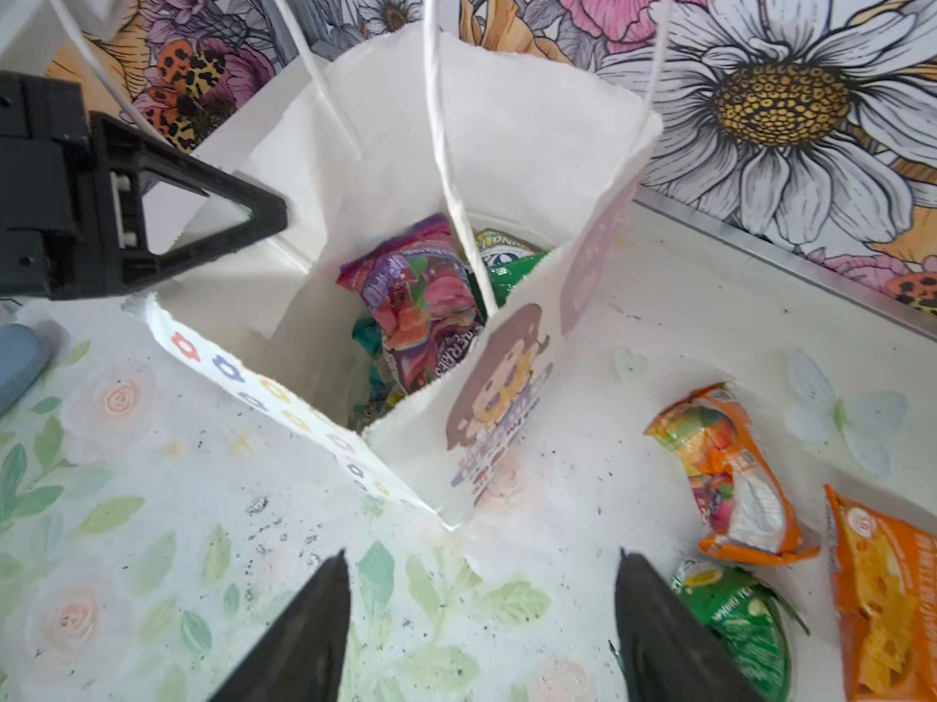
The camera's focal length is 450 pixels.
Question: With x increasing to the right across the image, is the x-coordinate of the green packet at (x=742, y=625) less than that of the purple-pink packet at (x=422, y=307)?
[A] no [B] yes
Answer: [A] no

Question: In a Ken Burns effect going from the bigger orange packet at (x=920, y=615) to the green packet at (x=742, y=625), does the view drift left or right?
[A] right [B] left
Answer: [B] left

